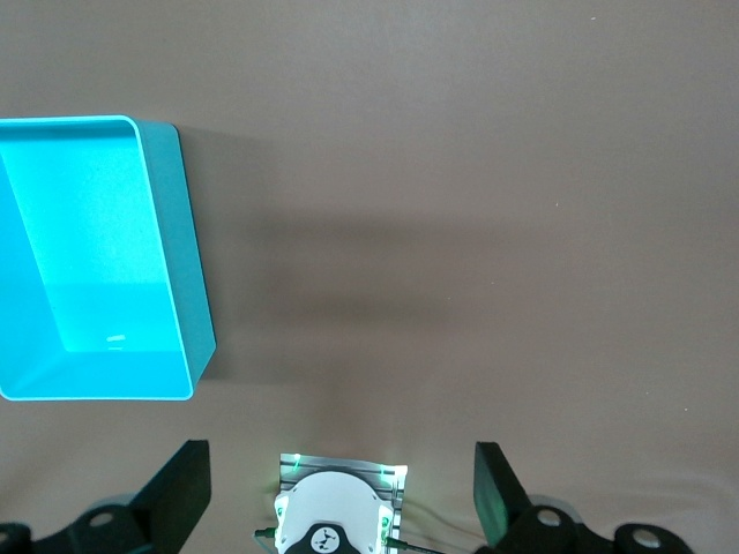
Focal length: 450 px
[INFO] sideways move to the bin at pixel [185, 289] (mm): left 207
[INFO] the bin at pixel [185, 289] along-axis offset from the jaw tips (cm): 35.5
